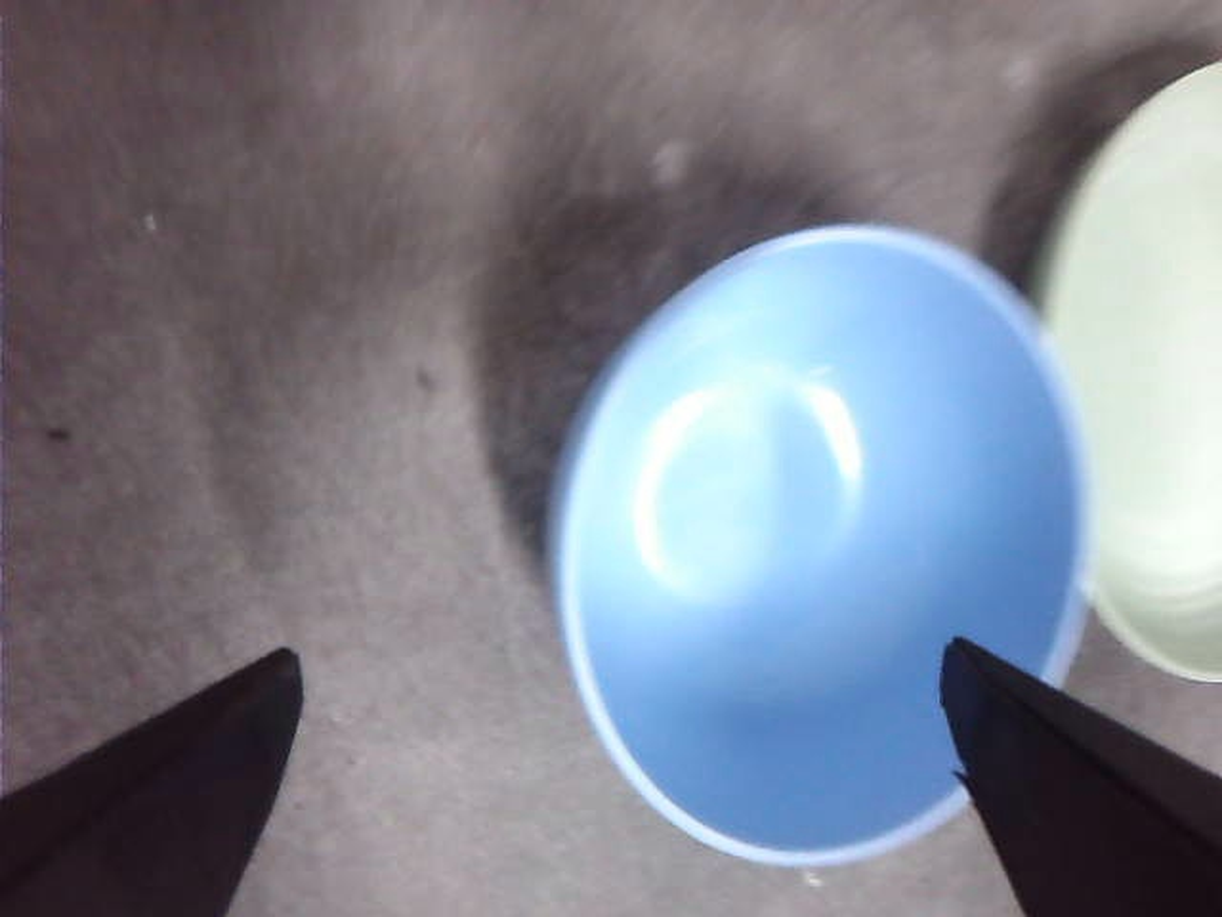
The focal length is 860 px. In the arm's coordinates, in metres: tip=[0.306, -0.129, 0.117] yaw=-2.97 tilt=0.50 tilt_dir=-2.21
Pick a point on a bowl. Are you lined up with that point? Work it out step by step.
Bowl: pixel (821, 476)
Where the gripper would land: (484, 574)
Gap right in the image ≈ 0.092 m
Gap up in the image ≈ 0.022 m
Image right, in the arm's axes = (cos(yaw), sin(yaw)) = (cos(-2.97), sin(-2.97)) = (-0.985, -0.171)
Image up, in the arm's axes = (-sin(yaw), cos(yaw)) = (0.171, -0.985)
Move = gap right × image right + gap up × image up = 0.092 × (-0.985, -0.171) + 0.022 × (0.171, -0.985) = (-0.087, -0.037) m
Target = tip + move = (0.306, -0.129) + (-0.087, -0.037) = (0.219, -0.166) m
Distance to move = √((-0.087)² + (-0.037)²) = 0.095 m
Lined up (within 0.02 m)? 0.095 ≥ 0.02, so no
